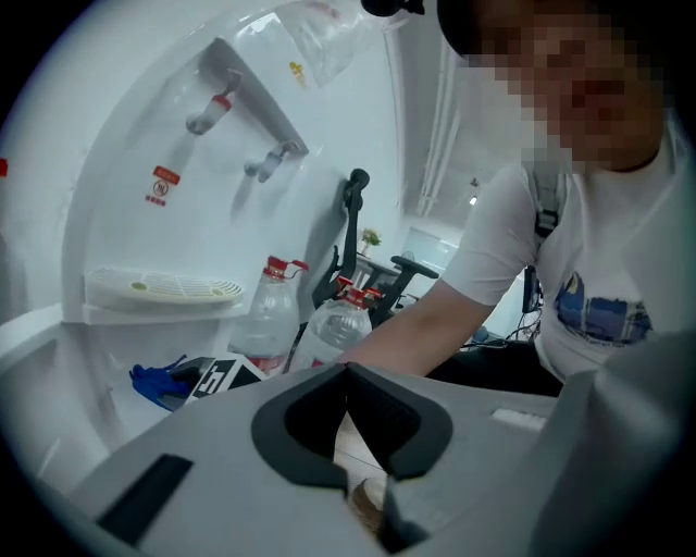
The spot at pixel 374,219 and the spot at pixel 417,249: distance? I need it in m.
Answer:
About 2.443 metres apart.
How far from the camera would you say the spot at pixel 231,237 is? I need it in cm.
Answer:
Its depth is about 22.2 centimetres.
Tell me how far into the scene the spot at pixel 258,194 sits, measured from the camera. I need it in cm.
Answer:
The spot at pixel 258,194 sits about 23.1 centimetres away.
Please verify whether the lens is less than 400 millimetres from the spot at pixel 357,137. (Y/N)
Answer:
N
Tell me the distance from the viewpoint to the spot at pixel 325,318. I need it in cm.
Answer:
That's 53.3 centimetres.
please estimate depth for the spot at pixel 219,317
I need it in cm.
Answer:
About 23.0 centimetres from the camera.
